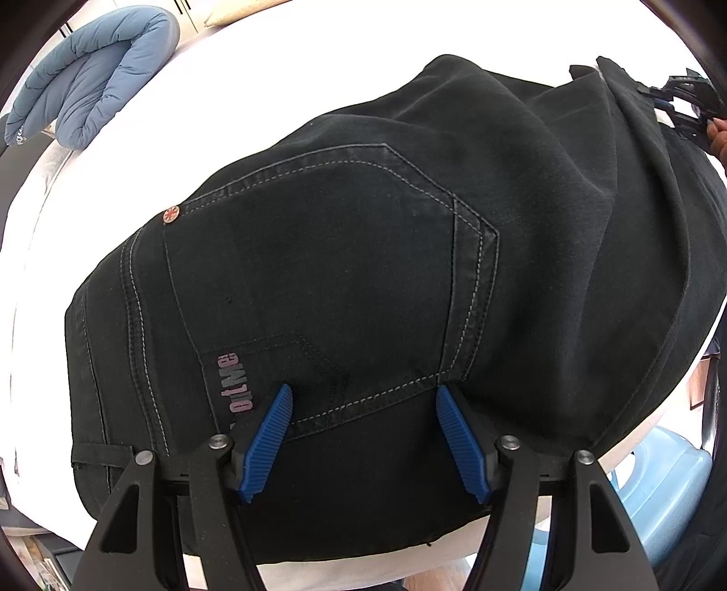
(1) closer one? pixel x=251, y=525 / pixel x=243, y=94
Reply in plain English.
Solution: Between pixel x=243, y=94 and pixel x=251, y=525, the nearer to the camera turns out to be pixel x=251, y=525.
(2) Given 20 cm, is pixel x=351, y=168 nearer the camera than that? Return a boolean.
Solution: True
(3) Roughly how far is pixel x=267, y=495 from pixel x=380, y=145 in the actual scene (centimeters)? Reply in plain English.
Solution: The distance of pixel x=267, y=495 from pixel x=380, y=145 is about 18.4 cm.
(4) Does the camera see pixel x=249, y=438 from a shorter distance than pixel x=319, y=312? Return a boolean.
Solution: True
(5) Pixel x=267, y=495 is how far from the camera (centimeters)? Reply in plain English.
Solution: Pixel x=267, y=495 lies at roughly 11.5 cm from the camera.
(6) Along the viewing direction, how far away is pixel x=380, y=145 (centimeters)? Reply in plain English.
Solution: From the viewpoint of this photo, pixel x=380, y=145 is 12.2 cm away.
